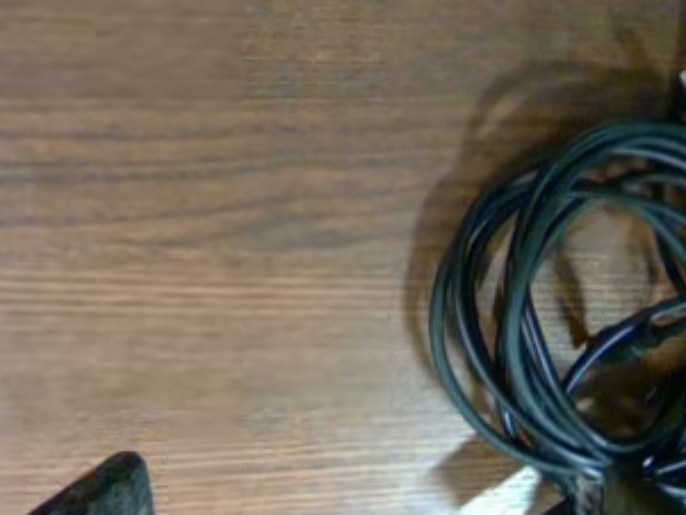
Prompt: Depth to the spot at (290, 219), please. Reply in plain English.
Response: In this image, the depth of the spot at (290, 219) is roughly 194mm.

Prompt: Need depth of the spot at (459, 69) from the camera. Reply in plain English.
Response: By my estimate, the spot at (459, 69) is 196mm from the camera.

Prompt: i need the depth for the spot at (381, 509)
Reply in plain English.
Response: The spot at (381, 509) sits 215mm from the camera.

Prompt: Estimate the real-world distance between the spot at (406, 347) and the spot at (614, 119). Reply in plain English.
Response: Going straight from the spot at (406, 347) to the spot at (614, 119) covers 88mm.

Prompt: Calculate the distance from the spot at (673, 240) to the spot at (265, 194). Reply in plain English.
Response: The direct distance between the spot at (673, 240) and the spot at (265, 194) works out to 115mm.

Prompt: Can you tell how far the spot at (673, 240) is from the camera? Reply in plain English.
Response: The estimated depth of the spot at (673, 240) from the camera is 206mm.

